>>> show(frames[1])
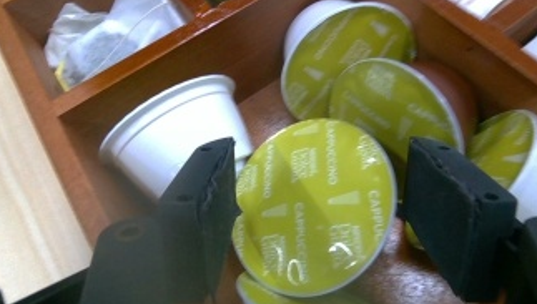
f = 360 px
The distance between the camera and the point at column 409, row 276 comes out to 12.9 centimetres.
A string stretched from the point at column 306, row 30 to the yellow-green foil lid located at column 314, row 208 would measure 6.1 centimetres.
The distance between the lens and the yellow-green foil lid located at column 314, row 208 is 10.4 centimetres.
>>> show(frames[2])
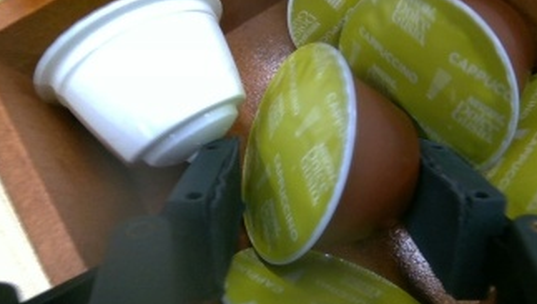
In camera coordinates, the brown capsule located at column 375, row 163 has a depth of 6.9 centimetres.
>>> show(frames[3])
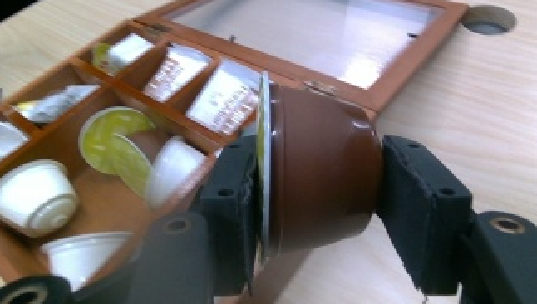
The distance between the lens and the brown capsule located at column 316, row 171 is 8.7 centimetres.
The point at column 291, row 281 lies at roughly 21.8 centimetres from the camera.
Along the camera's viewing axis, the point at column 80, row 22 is 46.8 centimetres out.
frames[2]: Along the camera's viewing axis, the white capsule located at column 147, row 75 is 8.4 centimetres out.
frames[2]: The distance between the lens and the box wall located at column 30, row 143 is 7.9 centimetres.
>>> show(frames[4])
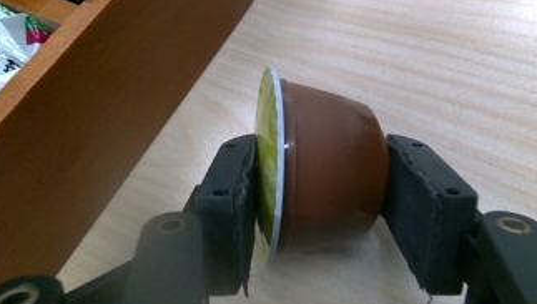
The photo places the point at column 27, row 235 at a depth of 10.7 centimetres.
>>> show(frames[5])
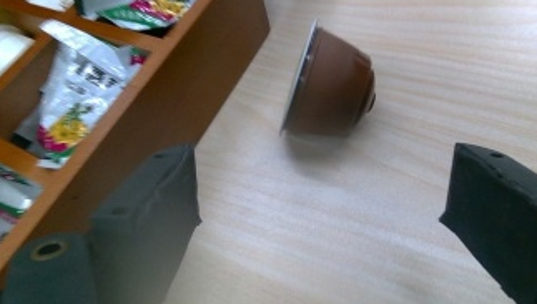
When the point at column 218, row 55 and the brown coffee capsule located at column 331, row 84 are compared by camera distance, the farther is the point at column 218, row 55.
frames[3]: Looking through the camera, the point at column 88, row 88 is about 30.1 centimetres away.
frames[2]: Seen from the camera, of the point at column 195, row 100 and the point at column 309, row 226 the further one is the point at column 195, row 100.
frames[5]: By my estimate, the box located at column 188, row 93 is 16.6 centimetres from the camera.
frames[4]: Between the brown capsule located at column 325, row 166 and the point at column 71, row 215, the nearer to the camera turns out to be the brown capsule located at column 325, row 166.
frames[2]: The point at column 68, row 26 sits 9.1 centimetres from the camera.
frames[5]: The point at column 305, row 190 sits 16.2 centimetres from the camera.
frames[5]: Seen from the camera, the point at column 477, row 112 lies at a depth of 16.2 centimetres.
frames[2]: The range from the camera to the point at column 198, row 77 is 9.0 centimetres.
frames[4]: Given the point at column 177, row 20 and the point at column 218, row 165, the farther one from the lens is the point at column 177, row 20.
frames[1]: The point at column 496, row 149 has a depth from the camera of 10.1 centimetres.
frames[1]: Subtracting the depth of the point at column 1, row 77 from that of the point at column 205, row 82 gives -7.5 centimetres.
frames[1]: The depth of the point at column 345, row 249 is 9.6 centimetres.
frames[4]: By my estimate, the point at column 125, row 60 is 11.2 centimetres from the camera.
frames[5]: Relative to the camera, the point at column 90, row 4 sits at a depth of 17.8 centimetres.
